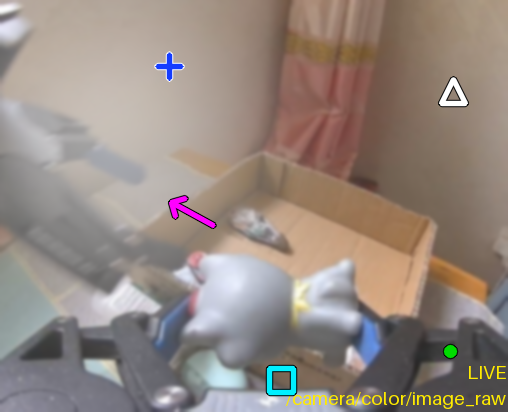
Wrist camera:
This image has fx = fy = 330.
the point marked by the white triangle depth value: 85 centimetres
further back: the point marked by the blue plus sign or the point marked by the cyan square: the point marked by the blue plus sign
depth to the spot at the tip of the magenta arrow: 45 centimetres
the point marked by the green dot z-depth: 8 centimetres
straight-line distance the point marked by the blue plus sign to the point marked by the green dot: 61 centimetres
